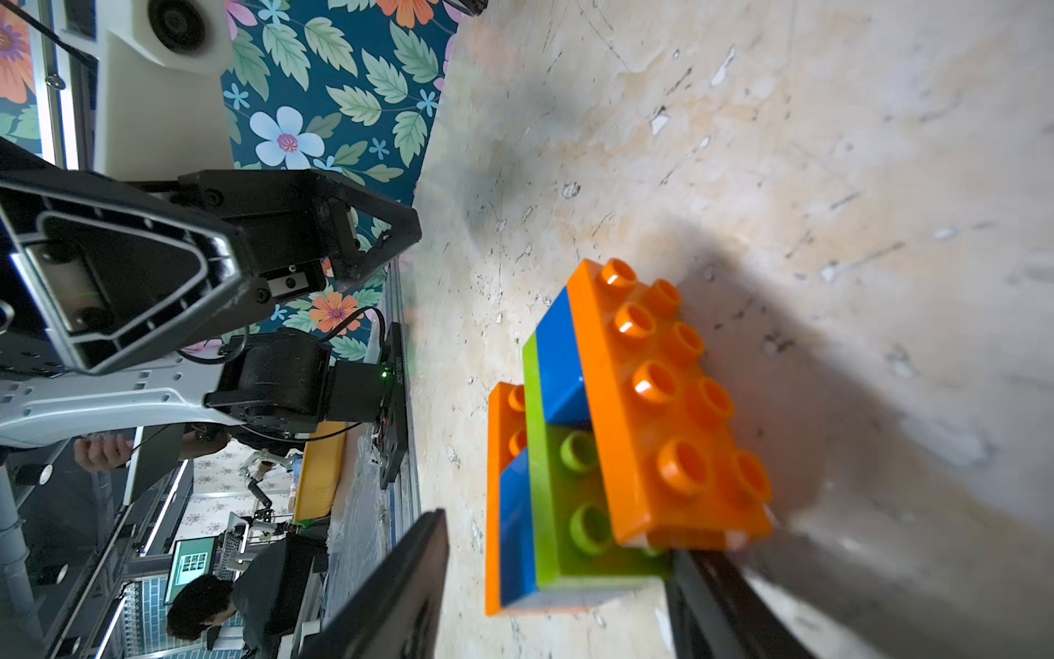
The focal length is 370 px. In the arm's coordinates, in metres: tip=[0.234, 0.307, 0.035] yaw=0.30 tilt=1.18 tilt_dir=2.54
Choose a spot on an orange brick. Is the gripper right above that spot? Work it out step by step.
Orange brick: pixel (499, 415)
Spot straight below the gripper: (543, 532)
Gap right in the image ≈ -0.011 m
Gap up in the image ≈ 0.029 m
Image right, in the arm's axes = (cos(yaw), sin(yaw)) = (cos(0.30), sin(0.30)) = (0.955, 0.296)
Image up, in the arm's axes = (-sin(yaw), cos(yaw)) = (-0.296, 0.955)
Move = gap right × image right + gap up × image up = -0.011 × (0.955, 0.296) + 0.029 × (-0.296, 0.955) = (-0.019, 0.024) m
Target = tip + move = (0.234, 0.307) + (-0.019, 0.024) = (0.215, 0.331) m
Distance to move = √((-0.019)² + 0.024²) = 0.031 m
Lined up (within 0.02 m)? 0.031 ≥ 0.02, so no
